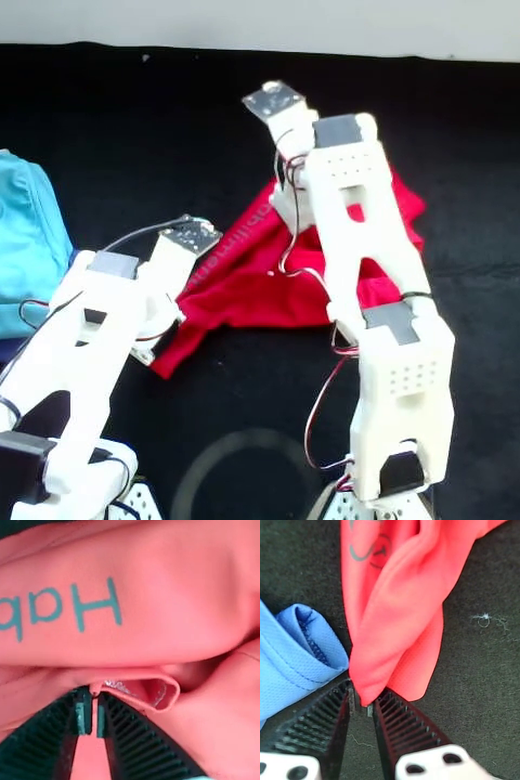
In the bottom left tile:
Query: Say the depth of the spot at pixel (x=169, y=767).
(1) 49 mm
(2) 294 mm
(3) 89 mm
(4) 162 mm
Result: (3)
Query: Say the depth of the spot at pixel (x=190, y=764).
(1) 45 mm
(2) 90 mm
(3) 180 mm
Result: (2)
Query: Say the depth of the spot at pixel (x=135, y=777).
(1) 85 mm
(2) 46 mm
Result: (1)
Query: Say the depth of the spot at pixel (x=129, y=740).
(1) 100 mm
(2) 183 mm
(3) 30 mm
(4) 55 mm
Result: (1)
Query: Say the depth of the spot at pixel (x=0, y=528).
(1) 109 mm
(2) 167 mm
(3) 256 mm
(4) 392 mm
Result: (2)
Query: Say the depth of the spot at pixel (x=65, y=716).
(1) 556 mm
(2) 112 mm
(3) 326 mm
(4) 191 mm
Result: (2)
